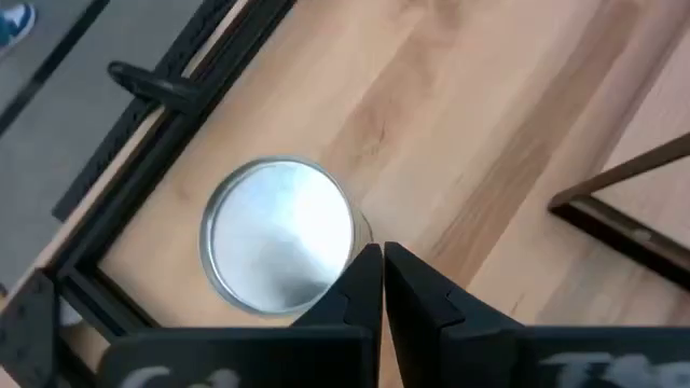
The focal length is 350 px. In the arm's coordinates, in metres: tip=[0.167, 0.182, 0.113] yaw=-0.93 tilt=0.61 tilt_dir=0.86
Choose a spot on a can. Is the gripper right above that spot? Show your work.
Can: at (286, 232)
Spot straight below the gripper: (393, 271)
Offset right in the picture ≈ -0.039 m
Offset up in the picture ≈ 0.013 m
Picture right, in the arm's axes = (cos(yaw), sin(yaw)) = (cos(-0.93), sin(-0.93)) = (0.598, -0.802)
Picture up, in the arm's axes = (-sin(yaw), cos(yaw)) = (0.802, 0.598)
Move = offset right · picture right + offset up · picture up = -0.039 · (0.598, -0.802) + 0.013 · (0.802, 0.598) = (-0.013, 0.039) m
Target = tip + move = (0.167, 0.182) + (-0.013, 0.039) = (0.154, 0.221) m
Length of the move = √((-0.013)² + 0.039²) = 0.041 m
Lined up (within 0.02 m)? 0.041 ≥ 0.02, so no
